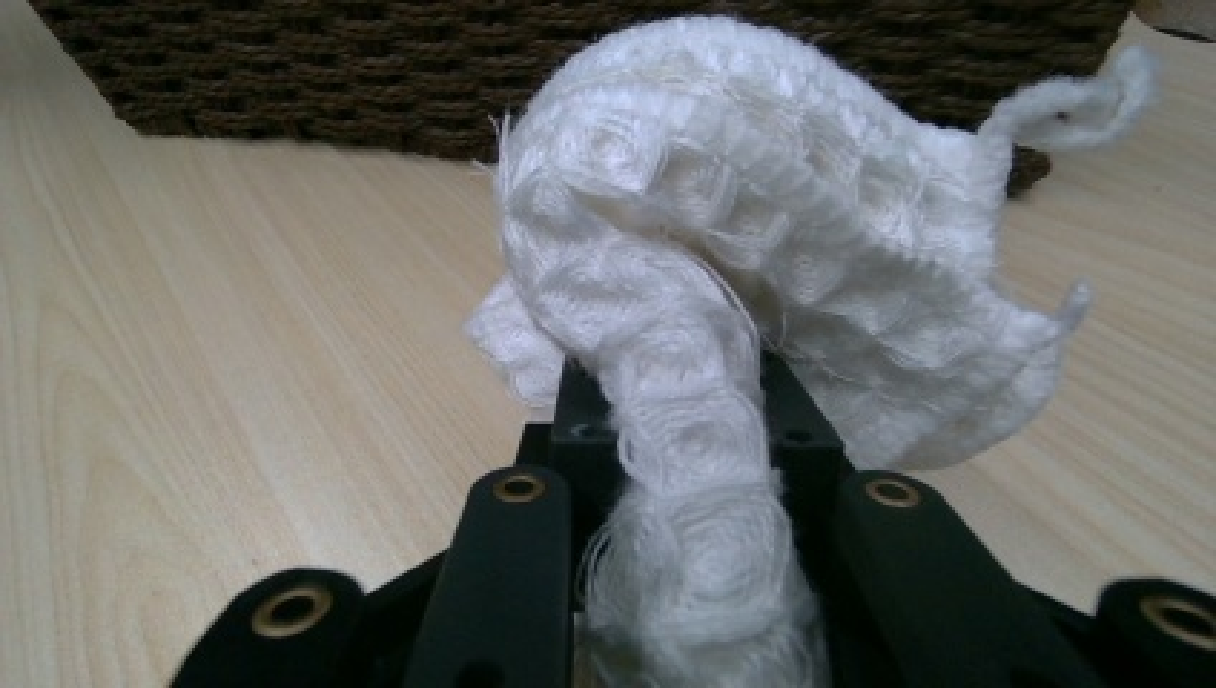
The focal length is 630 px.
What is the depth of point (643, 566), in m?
0.070
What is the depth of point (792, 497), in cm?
7.6
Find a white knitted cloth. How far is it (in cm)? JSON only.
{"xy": [741, 207], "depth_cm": 7.9}
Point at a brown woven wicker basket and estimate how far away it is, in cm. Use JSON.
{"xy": [365, 73], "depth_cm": 23.2}
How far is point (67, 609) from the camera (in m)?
0.156
